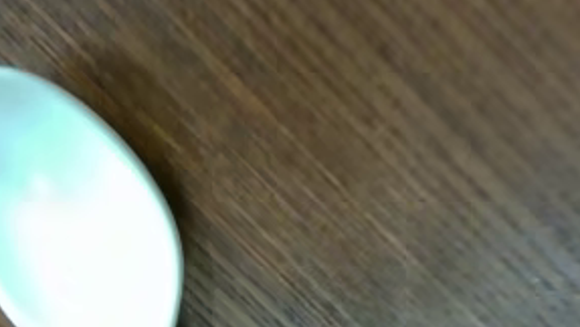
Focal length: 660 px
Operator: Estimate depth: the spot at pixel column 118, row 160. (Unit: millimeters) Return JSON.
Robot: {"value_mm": 102}
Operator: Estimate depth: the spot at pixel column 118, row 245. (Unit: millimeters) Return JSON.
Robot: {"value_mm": 106}
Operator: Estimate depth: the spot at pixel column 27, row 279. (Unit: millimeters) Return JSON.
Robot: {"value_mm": 109}
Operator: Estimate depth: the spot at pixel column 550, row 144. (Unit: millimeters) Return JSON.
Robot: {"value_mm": 102}
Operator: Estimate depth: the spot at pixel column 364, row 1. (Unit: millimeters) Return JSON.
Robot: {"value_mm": 98}
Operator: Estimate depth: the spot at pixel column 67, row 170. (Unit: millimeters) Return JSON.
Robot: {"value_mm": 103}
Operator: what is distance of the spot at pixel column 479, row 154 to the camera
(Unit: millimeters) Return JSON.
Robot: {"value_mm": 103}
